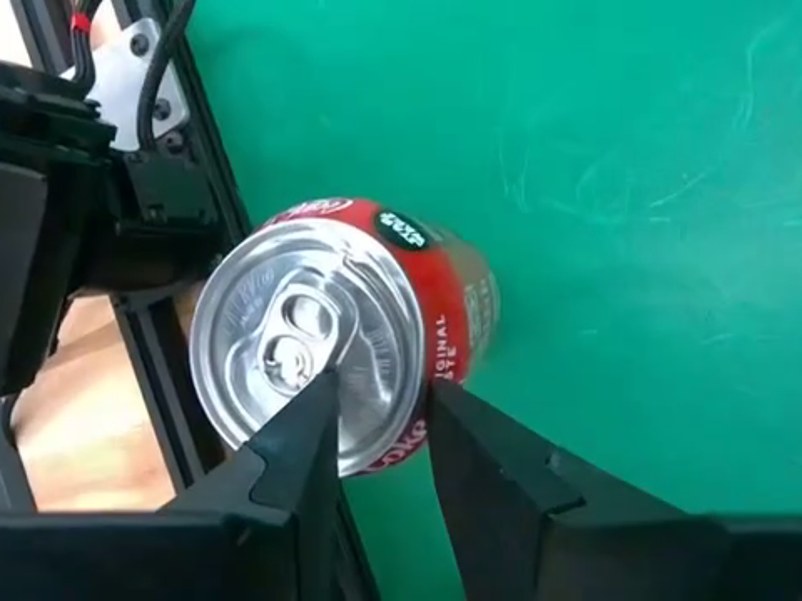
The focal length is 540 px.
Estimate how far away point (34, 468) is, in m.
0.304
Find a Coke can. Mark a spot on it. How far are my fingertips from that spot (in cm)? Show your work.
Where the fingertips would meet: pixel (384, 400), depth: about 11.0 cm
Coke can: pixel (353, 291), depth: about 10.6 cm
Forward = object depth - fingertip depth = 10.6 - 11.0 = -0.4 cm
Right of the fingertips: about -0.6 cm
Down from the fingertips: about -2.2 cm
Straight-line distance = sqrt(forward^2 + right^2 + down^2) = sqrt((-0.4)^2 + (-0.6)^2 + (-2.2)^2) = 2.3 cm
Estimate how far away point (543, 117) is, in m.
0.201
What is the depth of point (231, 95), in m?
0.243
